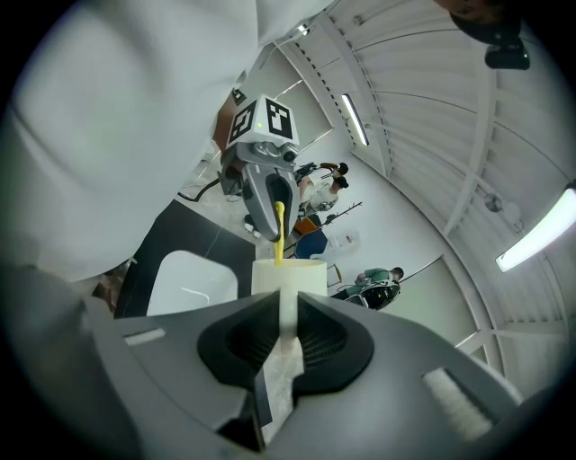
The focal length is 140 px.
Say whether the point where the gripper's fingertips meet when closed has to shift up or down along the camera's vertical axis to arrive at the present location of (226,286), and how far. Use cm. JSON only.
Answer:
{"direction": "down", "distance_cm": 18.3}

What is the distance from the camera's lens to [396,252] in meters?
2.264

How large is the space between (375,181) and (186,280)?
4136mm

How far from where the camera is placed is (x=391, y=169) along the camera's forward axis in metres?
2.706

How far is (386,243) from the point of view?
8.029ft

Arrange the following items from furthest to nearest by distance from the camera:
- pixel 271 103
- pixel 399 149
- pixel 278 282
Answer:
pixel 399 149 > pixel 271 103 > pixel 278 282

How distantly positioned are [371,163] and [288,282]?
4.474 metres

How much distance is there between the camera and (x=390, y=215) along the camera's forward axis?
2.646 meters

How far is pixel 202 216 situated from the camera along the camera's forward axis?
0.544m

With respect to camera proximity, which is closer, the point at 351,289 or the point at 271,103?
the point at 271,103

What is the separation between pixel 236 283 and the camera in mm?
537

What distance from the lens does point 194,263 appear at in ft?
1.404

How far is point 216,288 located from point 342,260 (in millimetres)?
2803

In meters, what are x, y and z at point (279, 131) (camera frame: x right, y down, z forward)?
(-0.017, -0.137, 0.168)

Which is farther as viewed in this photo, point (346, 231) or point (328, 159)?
point (328, 159)

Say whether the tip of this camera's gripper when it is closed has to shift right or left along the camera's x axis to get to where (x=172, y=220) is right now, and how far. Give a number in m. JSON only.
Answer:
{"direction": "left", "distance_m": 0.440}

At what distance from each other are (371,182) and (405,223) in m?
1.489

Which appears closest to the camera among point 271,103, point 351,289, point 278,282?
point 278,282

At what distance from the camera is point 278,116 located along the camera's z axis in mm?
165

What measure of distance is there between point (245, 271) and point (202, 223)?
0.961ft

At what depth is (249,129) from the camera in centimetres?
14.0

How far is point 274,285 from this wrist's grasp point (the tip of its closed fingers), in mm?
11

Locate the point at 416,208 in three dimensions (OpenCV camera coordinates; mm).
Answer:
(2713, -417, 2314)

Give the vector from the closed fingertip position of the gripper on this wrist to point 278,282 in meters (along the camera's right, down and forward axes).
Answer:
(-0.004, -0.005, 0.007)

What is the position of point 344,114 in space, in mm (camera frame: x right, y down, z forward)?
(1558, -3349, 3148)

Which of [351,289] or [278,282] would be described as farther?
[351,289]

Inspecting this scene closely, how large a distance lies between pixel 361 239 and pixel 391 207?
1048 mm
